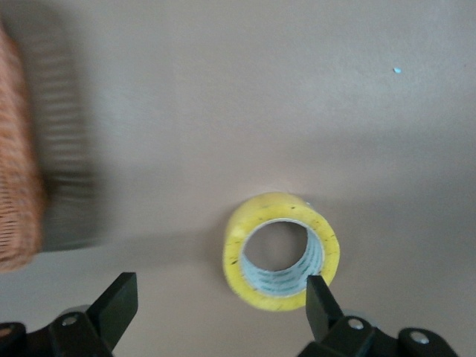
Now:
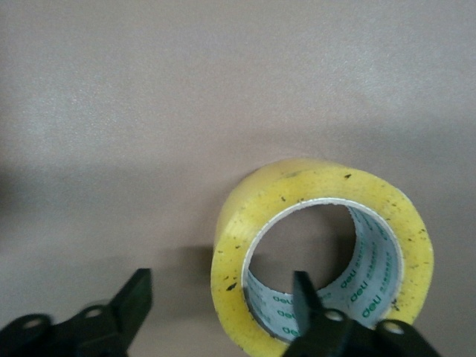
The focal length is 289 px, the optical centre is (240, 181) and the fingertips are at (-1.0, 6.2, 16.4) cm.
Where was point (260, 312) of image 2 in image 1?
[249, 276]
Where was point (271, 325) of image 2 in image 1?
[254, 284]
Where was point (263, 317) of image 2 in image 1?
[250, 279]
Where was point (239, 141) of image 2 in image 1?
[239, 182]
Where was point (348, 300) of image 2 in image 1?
[300, 274]
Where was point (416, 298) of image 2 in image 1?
[331, 270]
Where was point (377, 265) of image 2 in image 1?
[314, 254]
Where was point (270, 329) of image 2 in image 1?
[254, 286]
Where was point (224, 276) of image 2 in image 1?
[230, 257]
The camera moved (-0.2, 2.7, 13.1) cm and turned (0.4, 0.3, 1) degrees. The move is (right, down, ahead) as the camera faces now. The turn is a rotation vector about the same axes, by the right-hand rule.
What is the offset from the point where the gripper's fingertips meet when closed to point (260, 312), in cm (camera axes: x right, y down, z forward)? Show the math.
Same point in image 1: (249, 276)
Lens distortion: small
Without the rotation = (249, 276) rotated by (-0.4, -0.3, -1) degrees = (249, 278)
Parallax in y = 278 - 312 = -34 px
Pixels from centre = 278 - 181 = 97 px
Depth = (focal length * move down - pixels from centre * move ahead) / parallax = (289 * 2.7 - 97 * 13.1) / (-34) = (780.3 - 1270.7) / (-34) = -490.4 / (-34) = 14.4 cm
Right of the camera = (x - centre x) * depth / focal length = (260 - 240) * 14.4 / 289 = 1.0 cm
Down from the camera = (y - centre y) * depth / focal length = (312 - 181) * 14.4 / 289 = 6.5 cm
From the fingertips = (right, down, depth) - fingertips = (1.0, 6.5, 14.4) - (-1.0, 6.2, 16.4) = (2.0, 0.3, -2.0) cm
Would the fingertips close on that exact spot? maybe
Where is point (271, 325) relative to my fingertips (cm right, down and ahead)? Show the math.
Same point in image 1: (254, 284)
Lens distortion: small
Without the rotation = (254, 284) rotated by (-0.4, -0.3, -1) degrees = (254, 286)
Parallax in y = 286 - 325 = -39 px
Pixels from centre = 286 - 181 = 105 px
Depth = (focal length * move down - pixels from centre * move ahead) / parallax = (289 * 2.7 - 105 * 13.1) / (-39) = (780.3 - 1375.5) / (-39) = -595.2 / (-39) = 15.3 cm
Right of the camera = (x - centre x) * depth / focal length = (271 - 240) * 15.3 / 289 = 1.6 cm
Down from the camera = (y - centre y) * depth / focal length = (325 - 181) * 15.3 / 289 = 7.6 cm
From the fingertips = (right, down, depth) - fingertips = (1.6, 7.6, 15.3) - (-1.0, 6.2, 16.4) = (2.6, 1.4, -1.1) cm
Would the fingertips close on that exact spot? maybe
